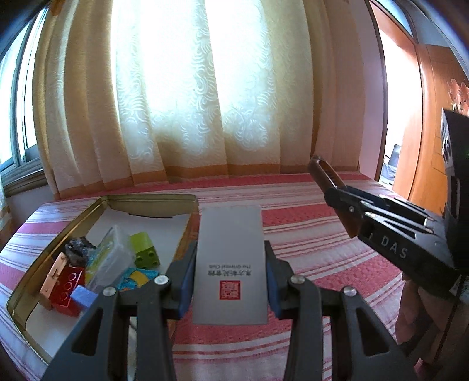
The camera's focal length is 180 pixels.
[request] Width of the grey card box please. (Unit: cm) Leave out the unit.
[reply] 4
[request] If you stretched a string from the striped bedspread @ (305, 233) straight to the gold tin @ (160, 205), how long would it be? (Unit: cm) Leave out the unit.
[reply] 24
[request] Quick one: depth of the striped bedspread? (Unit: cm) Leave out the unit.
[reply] 27
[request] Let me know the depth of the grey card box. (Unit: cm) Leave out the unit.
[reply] 9
